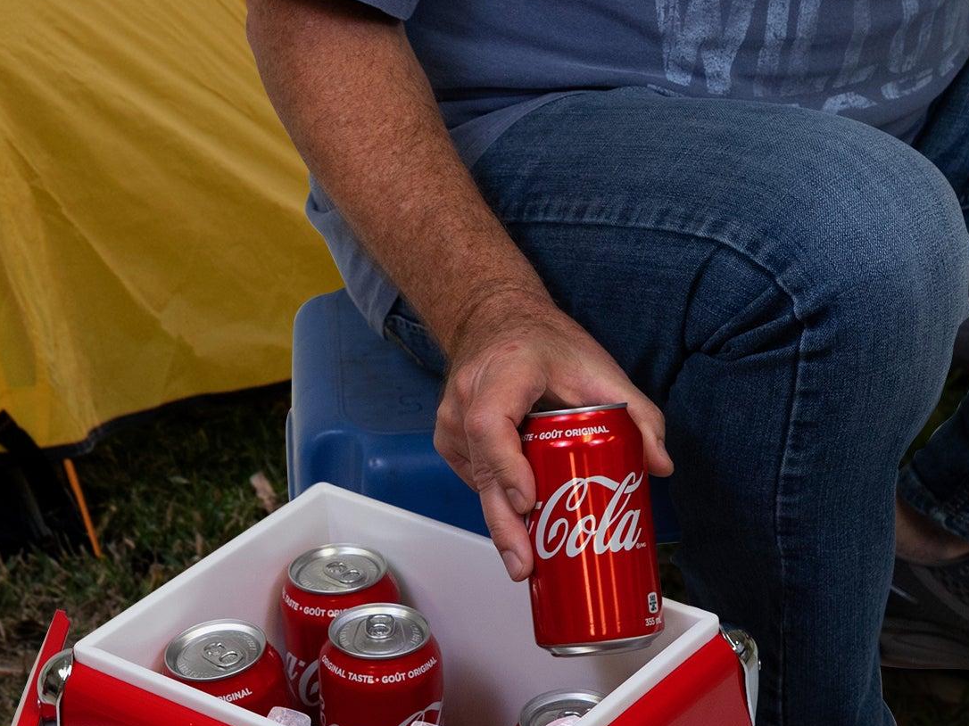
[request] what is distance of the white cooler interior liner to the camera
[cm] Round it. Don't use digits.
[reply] One hundred fifty-five centimetres.
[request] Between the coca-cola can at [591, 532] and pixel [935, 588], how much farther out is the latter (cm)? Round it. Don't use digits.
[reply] Fifty-two centimetres.
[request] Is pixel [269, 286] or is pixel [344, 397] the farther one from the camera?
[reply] Pixel [269, 286].
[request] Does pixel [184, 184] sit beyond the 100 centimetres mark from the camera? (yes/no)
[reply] Yes.
